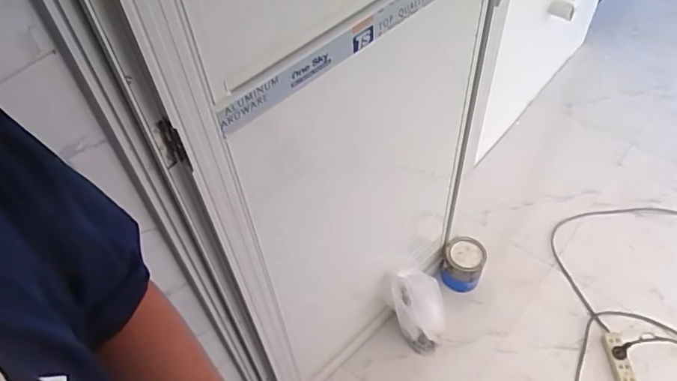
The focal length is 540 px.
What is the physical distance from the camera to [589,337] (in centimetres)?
153.0

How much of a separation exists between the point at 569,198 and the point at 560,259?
0.257 meters

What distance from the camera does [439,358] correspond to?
1498mm

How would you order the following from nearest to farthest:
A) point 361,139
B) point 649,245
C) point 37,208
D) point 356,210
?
1. point 37,208
2. point 361,139
3. point 356,210
4. point 649,245

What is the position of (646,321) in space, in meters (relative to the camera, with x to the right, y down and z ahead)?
(0.875, 0.371, 1.542)

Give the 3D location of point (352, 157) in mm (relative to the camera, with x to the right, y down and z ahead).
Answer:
(28, -67, 1096)

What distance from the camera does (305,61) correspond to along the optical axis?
2.232 feet

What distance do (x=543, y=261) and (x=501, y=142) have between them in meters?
0.474

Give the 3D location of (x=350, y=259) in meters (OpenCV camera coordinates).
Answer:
(0.031, 0.174, 1.367)

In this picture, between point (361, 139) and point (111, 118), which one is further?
point (361, 139)

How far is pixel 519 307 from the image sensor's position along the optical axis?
62.95 inches

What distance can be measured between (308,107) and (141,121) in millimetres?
254

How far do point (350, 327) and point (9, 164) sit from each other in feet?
4.063

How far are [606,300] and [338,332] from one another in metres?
0.809

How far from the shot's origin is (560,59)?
226.1 centimetres

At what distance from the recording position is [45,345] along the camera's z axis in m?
0.275

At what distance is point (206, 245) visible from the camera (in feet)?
2.469

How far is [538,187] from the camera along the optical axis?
1.898 metres

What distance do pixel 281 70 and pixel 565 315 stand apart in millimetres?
1280

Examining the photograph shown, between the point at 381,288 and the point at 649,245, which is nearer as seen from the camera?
the point at 381,288

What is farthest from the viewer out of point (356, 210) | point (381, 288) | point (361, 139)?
point (381, 288)

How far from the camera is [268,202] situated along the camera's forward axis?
2.909 ft

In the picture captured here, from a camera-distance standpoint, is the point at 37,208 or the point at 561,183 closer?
the point at 37,208
